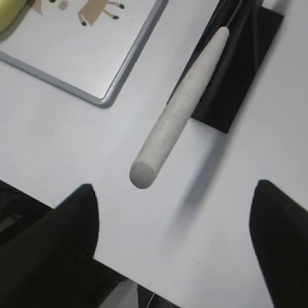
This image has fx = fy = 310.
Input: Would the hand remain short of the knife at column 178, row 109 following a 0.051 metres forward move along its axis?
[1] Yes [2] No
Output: 1
